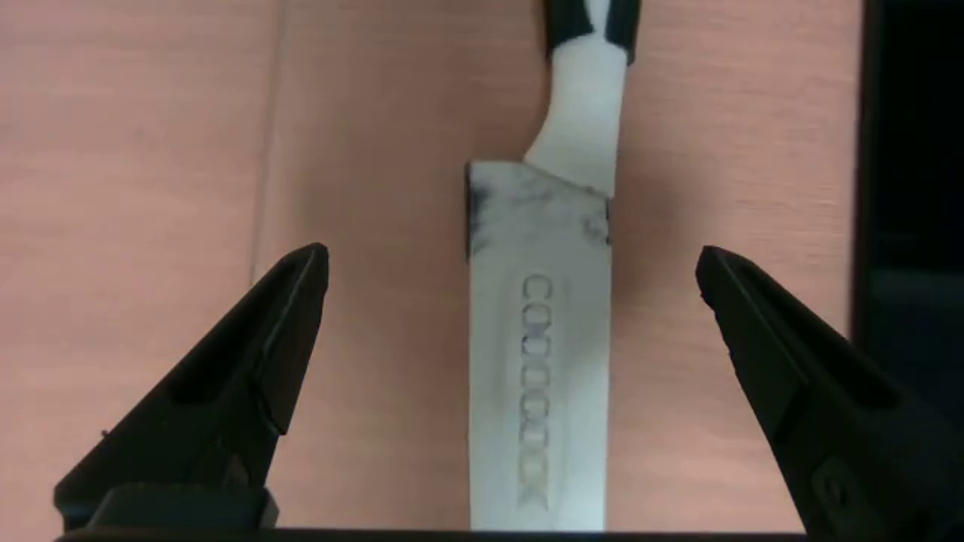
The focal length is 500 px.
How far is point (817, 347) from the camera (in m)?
0.09
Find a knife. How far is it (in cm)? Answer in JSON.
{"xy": [539, 253], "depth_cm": 14.6}
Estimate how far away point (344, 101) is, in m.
0.16
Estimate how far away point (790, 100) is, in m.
0.16
